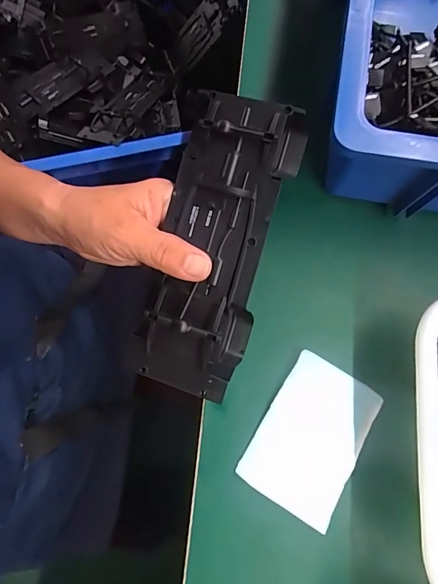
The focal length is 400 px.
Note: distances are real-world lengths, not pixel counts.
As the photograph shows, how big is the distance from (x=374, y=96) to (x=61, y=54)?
58.2cm

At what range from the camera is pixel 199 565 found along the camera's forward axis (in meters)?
0.30

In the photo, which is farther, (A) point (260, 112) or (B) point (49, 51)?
(B) point (49, 51)

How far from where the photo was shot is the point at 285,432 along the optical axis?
30.9 cm

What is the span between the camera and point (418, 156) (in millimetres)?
229

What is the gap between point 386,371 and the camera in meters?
0.34

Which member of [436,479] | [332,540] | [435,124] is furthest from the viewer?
[332,540]

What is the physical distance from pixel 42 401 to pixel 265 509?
19.5 centimetres

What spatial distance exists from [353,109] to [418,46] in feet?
0.29

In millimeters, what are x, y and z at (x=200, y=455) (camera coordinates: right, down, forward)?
(-14, 116, 311)

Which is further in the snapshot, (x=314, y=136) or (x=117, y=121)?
(x=117, y=121)

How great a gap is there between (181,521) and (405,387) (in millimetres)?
283

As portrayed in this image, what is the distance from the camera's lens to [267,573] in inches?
11.84

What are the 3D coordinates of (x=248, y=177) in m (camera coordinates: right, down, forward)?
(0.019, -0.074, 0.249)

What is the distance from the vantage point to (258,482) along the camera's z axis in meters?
0.30

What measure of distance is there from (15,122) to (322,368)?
1.732ft

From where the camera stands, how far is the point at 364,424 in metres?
0.31

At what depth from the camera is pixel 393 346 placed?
33.9 cm

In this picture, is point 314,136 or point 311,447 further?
point 314,136

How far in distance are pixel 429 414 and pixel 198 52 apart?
23.29 inches

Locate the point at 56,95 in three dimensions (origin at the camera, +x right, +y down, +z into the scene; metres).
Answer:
(-0.249, -0.303, 0.579)

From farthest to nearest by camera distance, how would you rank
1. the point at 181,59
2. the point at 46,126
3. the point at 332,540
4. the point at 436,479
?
the point at 181,59, the point at 46,126, the point at 332,540, the point at 436,479

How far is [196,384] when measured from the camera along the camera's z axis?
275mm
